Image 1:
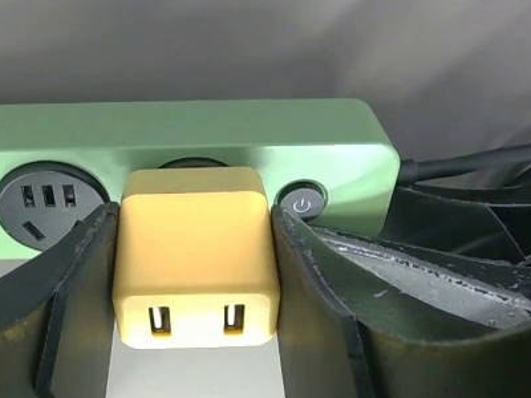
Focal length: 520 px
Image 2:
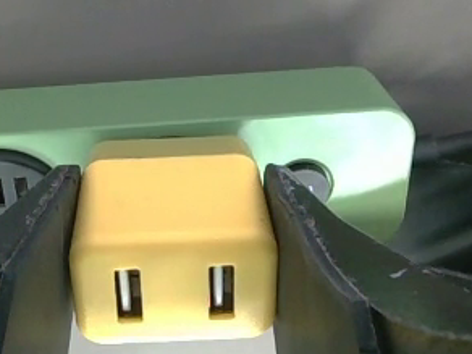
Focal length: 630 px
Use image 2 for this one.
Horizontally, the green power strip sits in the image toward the right.
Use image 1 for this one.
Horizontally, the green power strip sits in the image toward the left.
